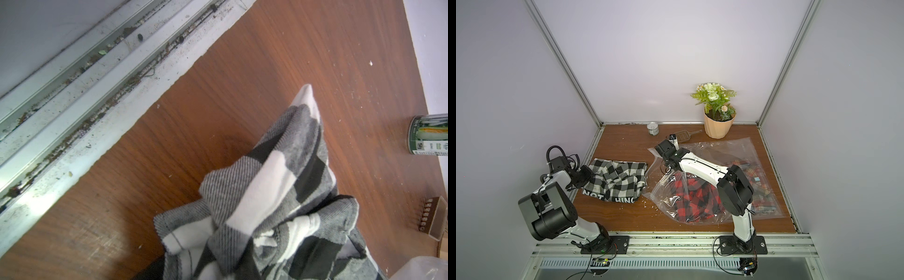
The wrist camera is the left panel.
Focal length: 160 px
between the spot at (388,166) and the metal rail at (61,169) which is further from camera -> spot at (388,166)
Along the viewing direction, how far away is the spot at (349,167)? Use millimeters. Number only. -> 232
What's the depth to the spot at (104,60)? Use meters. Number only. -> 0.106
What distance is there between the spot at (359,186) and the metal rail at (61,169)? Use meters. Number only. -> 0.356
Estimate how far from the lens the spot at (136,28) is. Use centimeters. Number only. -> 11.3
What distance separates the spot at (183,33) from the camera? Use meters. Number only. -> 0.125
